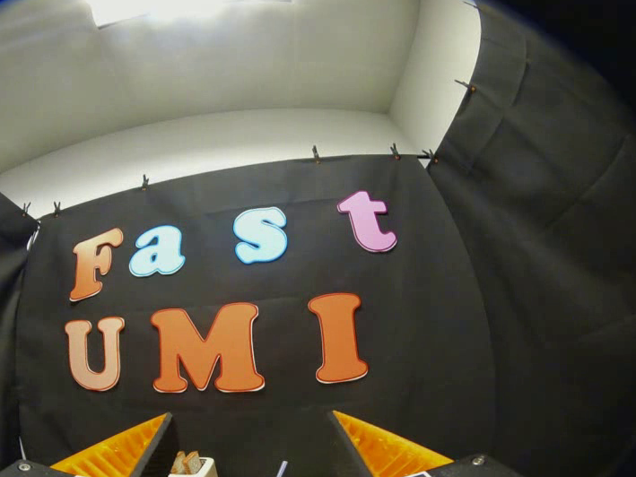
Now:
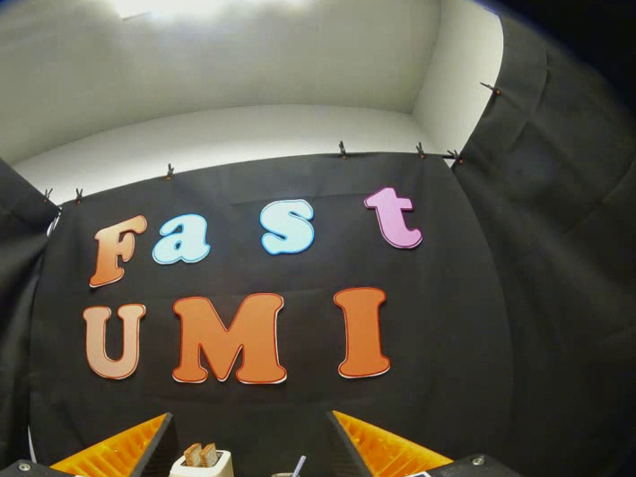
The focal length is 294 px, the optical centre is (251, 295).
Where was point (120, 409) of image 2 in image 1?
[106, 419]
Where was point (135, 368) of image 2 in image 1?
[117, 379]
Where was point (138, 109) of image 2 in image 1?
[115, 119]
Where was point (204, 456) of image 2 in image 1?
[187, 464]
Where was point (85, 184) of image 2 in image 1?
[63, 197]
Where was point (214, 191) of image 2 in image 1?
[188, 201]
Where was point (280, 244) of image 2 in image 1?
[253, 253]
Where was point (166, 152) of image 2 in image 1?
[142, 162]
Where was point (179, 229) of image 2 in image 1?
[155, 240]
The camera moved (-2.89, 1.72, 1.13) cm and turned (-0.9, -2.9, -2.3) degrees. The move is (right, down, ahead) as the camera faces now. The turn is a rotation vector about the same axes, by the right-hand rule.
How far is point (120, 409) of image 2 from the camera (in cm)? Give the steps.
In image 1: (106, 419)
Lens distortion: too large to triangulate
Estimated depth: about 79.2 cm
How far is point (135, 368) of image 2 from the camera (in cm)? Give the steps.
In image 1: (117, 379)
Lens distortion: too large to triangulate
Estimated depth: about 82.7 cm
